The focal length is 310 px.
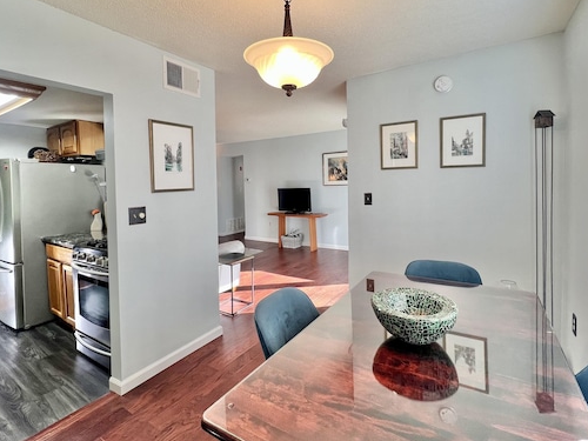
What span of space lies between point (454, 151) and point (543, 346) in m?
1.75

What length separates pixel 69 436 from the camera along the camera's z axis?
1782 mm

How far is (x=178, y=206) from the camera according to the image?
2400mm

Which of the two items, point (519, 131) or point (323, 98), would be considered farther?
point (323, 98)

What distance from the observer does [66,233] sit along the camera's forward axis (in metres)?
3.23

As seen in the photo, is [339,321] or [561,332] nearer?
[339,321]

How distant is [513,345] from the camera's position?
3.59 feet

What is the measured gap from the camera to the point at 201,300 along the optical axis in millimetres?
2676

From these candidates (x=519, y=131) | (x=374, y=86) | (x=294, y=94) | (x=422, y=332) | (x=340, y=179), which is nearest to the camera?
(x=422, y=332)

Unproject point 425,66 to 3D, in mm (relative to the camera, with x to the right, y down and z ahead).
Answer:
(1101, -1303, 2469)

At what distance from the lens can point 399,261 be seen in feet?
9.13

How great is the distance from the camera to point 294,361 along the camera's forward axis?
3.45ft

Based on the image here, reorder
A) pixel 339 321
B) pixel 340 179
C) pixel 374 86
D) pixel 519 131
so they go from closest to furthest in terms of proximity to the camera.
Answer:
1. pixel 339 321
2. pixel 519 131
3. pixel 374 86
4. pixel 340 179

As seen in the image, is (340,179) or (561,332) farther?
(340,179)

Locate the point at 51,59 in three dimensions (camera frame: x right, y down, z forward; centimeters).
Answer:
(-133, -89, 163)

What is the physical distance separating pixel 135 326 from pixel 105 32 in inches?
75.6

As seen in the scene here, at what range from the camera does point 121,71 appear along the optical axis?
195 cm

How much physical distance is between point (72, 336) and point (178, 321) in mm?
1217

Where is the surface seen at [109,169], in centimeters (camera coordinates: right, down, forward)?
(-120, -34, 199)

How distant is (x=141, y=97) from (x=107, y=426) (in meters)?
2.03

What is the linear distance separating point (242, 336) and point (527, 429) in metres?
2.40

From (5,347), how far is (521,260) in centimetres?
422

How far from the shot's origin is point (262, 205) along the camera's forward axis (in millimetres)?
7185
